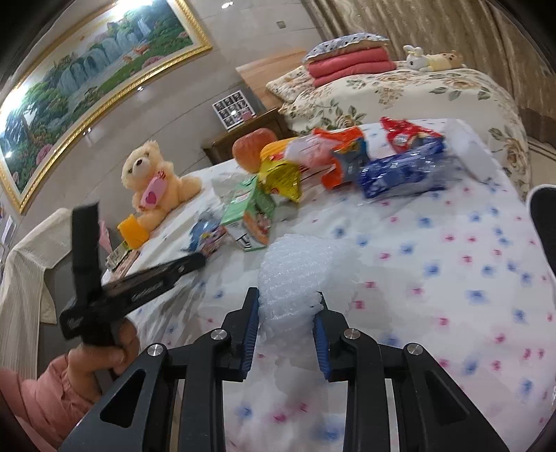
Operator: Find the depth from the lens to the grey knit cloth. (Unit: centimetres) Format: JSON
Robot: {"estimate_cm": null}
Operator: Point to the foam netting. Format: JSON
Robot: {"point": [295, 274]}
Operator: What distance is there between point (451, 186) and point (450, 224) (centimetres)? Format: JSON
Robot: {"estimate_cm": 4.9}
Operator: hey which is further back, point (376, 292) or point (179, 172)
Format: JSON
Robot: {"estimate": "point (179, 172)"}
